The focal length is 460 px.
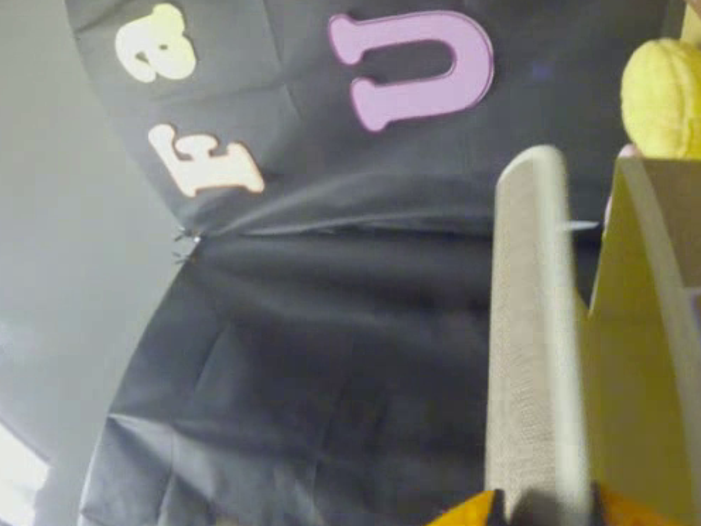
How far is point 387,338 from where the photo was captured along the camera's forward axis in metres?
0.94

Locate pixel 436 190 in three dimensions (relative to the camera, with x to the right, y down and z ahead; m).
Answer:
(0.196, -0.201, 1.094)

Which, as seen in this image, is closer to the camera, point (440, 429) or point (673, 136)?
point (673, 136)

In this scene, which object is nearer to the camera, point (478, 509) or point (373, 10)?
point (478, 509)

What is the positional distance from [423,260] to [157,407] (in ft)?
2.58

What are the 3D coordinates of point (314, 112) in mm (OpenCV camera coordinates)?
(-108, -382, 1011)

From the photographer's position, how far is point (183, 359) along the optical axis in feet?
3.70

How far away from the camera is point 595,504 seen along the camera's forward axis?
0.334 ft

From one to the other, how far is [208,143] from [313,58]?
1.375ft

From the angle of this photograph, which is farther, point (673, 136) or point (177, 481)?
point (177, 481)

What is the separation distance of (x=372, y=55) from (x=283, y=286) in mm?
642

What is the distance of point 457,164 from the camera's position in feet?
3.36

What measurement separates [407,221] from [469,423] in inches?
23.81

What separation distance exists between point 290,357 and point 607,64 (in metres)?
0.92

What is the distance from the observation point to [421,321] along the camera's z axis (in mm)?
936

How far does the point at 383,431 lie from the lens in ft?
2.59

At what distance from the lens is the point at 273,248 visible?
1297 mm

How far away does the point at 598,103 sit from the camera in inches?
30.19

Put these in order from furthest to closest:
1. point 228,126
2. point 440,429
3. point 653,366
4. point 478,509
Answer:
1. point 228,126
2. point 440,429
3. point 653,366
4. point 478,509

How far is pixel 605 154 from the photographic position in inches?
33.60

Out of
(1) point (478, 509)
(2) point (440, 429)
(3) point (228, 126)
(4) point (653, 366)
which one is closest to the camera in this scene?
(1) point (478, 509)

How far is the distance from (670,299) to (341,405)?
0.79 metres

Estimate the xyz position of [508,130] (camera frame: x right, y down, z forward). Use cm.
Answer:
(30.6, -32.5, 90.2)
